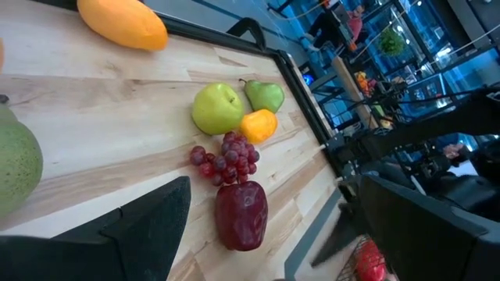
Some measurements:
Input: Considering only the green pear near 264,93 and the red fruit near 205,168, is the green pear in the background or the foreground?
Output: The background.
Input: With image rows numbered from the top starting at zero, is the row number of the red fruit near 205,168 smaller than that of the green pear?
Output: No.
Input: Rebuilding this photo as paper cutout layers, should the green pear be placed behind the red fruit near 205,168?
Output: Yes.
